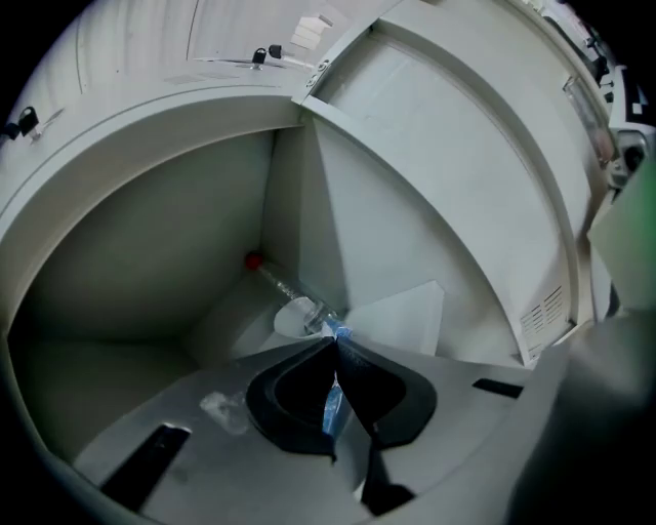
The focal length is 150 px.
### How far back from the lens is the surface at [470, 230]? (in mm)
100 mm

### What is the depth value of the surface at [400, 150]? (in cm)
9.5 cm

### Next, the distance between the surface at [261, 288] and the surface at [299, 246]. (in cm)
18.4 cm

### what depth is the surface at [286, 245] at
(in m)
0.268 m

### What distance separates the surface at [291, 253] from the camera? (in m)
0.276 m

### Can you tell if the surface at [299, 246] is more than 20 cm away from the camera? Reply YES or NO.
YES

